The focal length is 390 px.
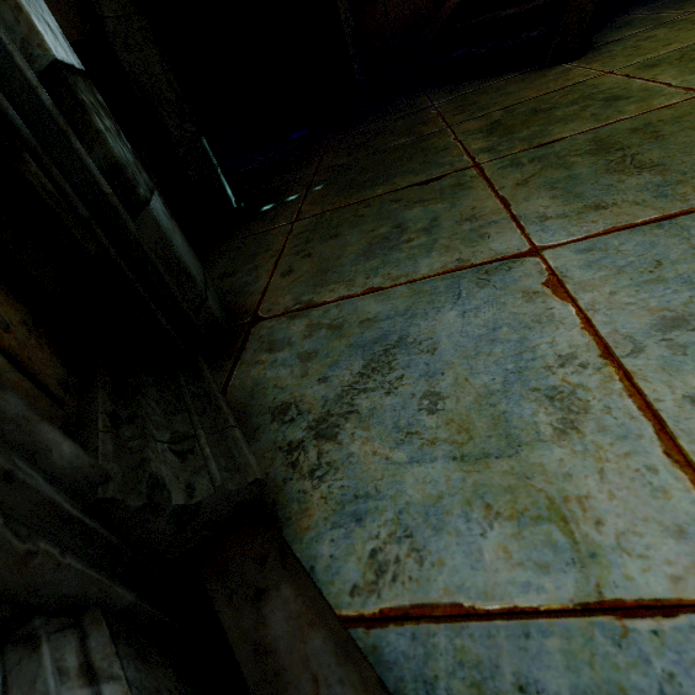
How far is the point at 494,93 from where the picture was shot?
11.7 ft

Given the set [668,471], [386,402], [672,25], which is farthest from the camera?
[672,25]

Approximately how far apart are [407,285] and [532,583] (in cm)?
107

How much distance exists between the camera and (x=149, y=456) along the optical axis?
83 cm

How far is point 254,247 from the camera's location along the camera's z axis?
241 centimetres

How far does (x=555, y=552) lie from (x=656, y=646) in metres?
0.16

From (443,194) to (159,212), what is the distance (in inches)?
55.2

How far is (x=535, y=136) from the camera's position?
92.4 inches

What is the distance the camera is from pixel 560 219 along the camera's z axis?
1.52m

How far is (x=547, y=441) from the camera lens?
0.82 m

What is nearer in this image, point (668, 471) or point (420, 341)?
point (668, 471)

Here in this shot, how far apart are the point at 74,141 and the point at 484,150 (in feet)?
7.06

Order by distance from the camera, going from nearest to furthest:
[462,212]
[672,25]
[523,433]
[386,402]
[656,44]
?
[523,433] → [386,402] → [462,212] → [656,44] → [672,25]

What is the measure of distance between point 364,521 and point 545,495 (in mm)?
358

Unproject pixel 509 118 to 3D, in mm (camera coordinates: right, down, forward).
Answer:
(1117, -1572, 2795)

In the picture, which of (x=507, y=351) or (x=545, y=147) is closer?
(x=507, y=351)

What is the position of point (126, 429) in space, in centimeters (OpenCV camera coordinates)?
(-52, 19, 92)

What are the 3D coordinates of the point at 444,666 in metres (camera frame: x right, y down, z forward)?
(0.15, 0.49, 0.58)

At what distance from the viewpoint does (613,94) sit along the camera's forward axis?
2.49 m

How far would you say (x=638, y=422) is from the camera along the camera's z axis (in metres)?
0.79

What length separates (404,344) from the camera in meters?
1.23

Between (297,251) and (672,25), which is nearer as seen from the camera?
(297,251)

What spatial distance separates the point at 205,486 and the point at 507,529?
2.00 feet
